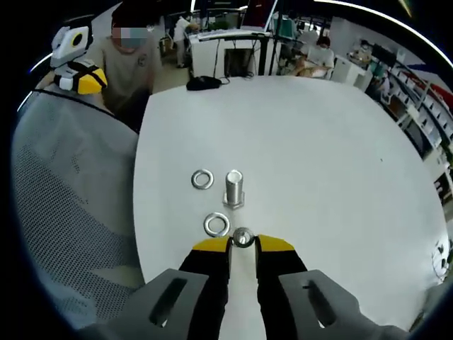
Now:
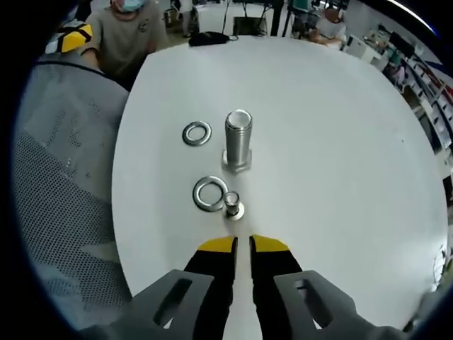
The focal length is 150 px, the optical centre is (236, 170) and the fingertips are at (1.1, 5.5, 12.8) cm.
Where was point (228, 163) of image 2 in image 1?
[227, 203]
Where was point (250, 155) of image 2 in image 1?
[244, 196]
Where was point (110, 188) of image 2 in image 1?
[128, 221]
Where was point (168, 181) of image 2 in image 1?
[183, 216]
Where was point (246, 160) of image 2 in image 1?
[240, 200]
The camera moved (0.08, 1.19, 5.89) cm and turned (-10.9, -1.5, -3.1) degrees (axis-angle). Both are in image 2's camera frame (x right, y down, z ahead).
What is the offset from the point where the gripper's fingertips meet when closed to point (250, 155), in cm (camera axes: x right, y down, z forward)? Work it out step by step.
Same point in image 1: (244, 196)
Lens distortion: small
Without the rotation = (244, 196) rotated by (10.9, 1.5, 3.1) degrees = (247, 168)
Parallax in y = 168 - 155 = 13 px
Pixels from centre = 168 - 170 = -2 px
Depth = (focal length * move down - pixels from centre * move ahead) / parallax = (150 * 1.19 - (-2) * 5.89) / 13 = (178.5 - (-11.78)) / 13 = 190.28 / 13 = 14.6 cm
Right of the camera = (x - centre x) * depth / focal length = (250 - 236) * 14.6 / 150 = 1.4 cm
Down from the camera = (y - centre y) * depth / focal length = (155 - 170) * 14.6 / 150 = -1.5 cm
Offset = (right, down, depth) - fingertips = (1.4, -1.5, 14.6) - (1.1, 5.5, 12.8) = (0.3, -7.0, 1.8) cm
Between the fingers? no
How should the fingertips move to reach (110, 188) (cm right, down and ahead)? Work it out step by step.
Same point in image 1: (128, 221)
Lens distortion: too large to triangulate
Estimated depth ≈ 16.5 cm
Right of the camera ≈ -19.0 cm
Down from the camera ≈ 2.8 cm
Offset = (right, down, depth) - fingertips = (-19.0, 2.8, 16.5) - (1.1, 5.5, 12.8) = (-20.1, -2.7, 3.7) cm
Between the fingers? no
